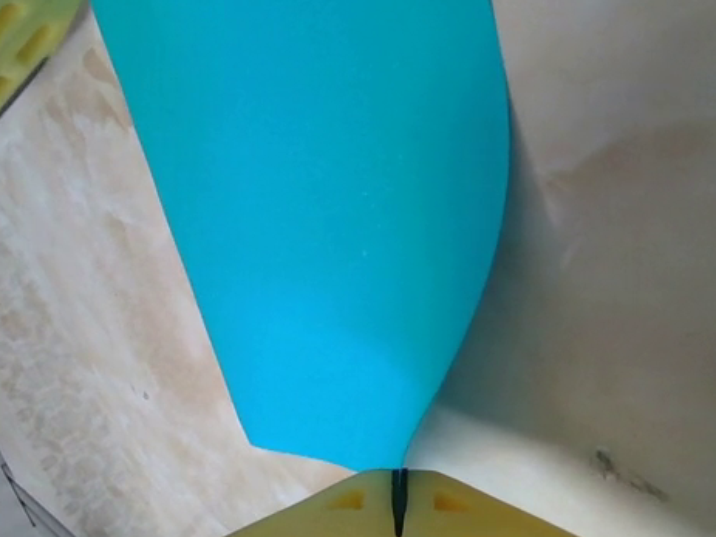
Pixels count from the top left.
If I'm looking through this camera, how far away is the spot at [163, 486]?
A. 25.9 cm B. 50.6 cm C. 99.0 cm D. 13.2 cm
A. 25.9 cm
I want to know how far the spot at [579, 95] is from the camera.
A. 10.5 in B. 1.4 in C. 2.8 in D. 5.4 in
C. 2.8 in
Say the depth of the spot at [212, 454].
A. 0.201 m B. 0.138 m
A. 0.201 m
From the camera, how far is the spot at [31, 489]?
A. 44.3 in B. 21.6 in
B. 21.6 in
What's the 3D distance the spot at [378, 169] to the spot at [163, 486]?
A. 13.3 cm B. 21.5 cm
B. 21.5 cm
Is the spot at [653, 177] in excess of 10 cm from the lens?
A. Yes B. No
B. No
